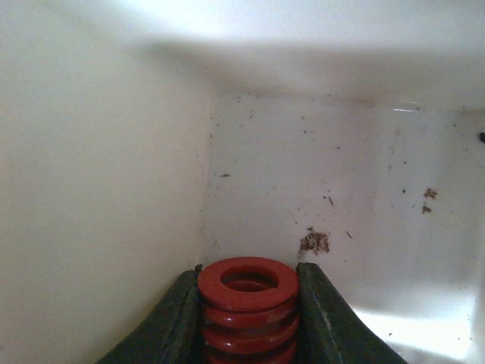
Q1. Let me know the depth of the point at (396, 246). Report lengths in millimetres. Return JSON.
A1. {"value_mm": 91}

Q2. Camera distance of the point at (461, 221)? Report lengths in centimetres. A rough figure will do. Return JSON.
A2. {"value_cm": 9}

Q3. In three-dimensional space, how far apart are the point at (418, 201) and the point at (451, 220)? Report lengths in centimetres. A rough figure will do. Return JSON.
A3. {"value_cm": 1}

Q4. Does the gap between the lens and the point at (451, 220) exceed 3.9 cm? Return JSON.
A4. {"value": true}

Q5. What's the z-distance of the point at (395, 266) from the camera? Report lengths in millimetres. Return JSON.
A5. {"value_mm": 92}

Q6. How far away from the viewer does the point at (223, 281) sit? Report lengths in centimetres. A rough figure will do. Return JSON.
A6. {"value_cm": 9}

